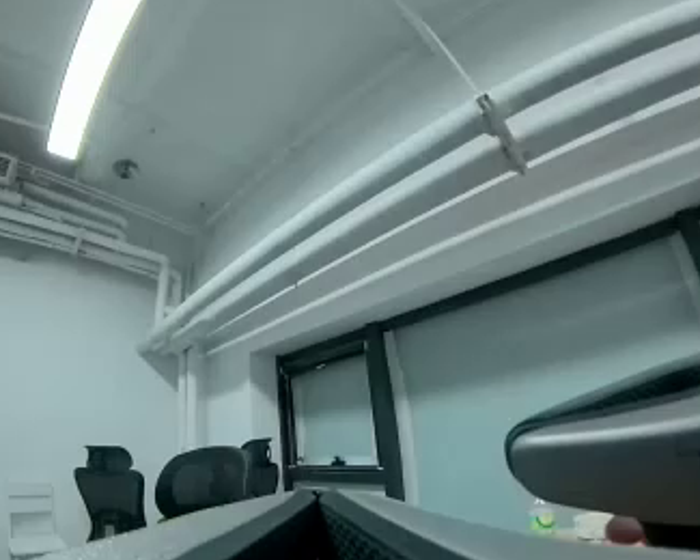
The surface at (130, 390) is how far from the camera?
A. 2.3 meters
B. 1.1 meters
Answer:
A
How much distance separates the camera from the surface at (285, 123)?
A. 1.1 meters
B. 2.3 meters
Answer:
B
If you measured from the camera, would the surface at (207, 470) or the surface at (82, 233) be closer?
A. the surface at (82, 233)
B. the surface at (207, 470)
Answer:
B
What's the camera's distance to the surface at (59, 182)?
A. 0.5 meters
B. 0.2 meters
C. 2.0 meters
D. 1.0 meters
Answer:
C
